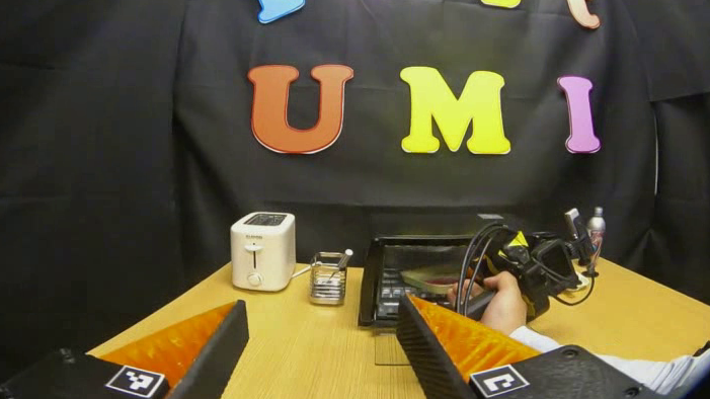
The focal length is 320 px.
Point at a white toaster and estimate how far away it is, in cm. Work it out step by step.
Pixel: (264, 228)
Edges: (231, 251), (294, 251)
Size in the image = 294 − 231 = 63 px
Actual size ≈ 12.6 cm
Depth = focal length × actual size ÷ size in the image = 320 × 12.6 ÷ 63 = 64.0 cm
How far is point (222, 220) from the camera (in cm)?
92.7
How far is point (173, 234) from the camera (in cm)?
85.9
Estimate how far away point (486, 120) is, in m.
0.84
